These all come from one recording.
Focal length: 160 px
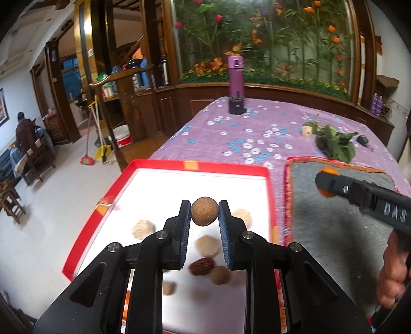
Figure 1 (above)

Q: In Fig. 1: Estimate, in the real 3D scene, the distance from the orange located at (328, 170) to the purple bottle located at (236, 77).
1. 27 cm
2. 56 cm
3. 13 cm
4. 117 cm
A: 2
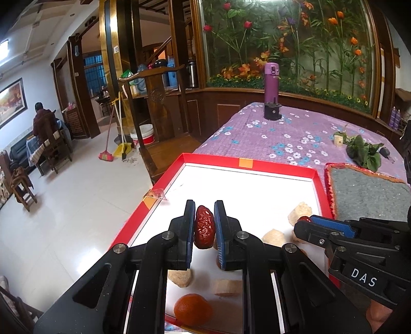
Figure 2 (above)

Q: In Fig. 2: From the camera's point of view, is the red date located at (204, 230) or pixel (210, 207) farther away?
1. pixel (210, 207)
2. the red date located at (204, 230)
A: 1
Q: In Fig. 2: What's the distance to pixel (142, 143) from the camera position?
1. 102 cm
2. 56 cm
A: 1
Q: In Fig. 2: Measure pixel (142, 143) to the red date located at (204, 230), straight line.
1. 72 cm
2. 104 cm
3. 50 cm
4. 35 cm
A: 2
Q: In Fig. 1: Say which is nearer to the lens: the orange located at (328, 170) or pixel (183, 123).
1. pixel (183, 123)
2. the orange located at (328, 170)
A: 2
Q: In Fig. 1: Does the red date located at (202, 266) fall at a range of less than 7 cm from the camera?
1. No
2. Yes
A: 1
